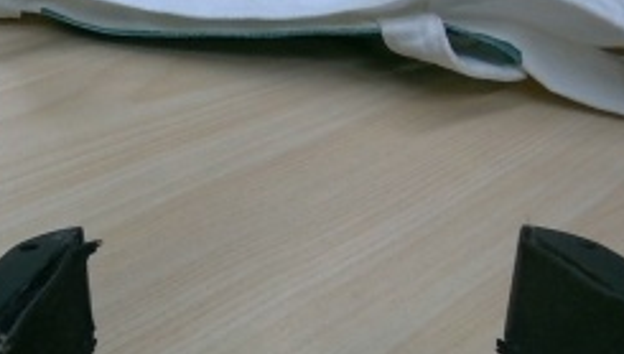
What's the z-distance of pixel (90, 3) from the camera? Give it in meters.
The depth is 0.230 m.
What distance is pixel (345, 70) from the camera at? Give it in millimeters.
I'd say 255 mm.
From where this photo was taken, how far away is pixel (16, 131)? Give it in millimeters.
Depth: 192 mm.
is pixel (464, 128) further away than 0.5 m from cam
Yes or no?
No
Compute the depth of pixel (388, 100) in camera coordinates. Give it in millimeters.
The camera is 245 mm from pixel (388, 100).
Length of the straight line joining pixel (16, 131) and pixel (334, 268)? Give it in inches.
Somewhere around 4.9 in.
